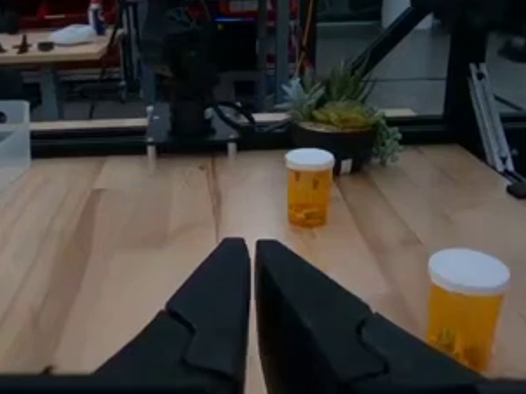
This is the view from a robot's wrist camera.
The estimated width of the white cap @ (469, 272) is 0.045 metres.
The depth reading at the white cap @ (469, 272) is 0.337 metres.
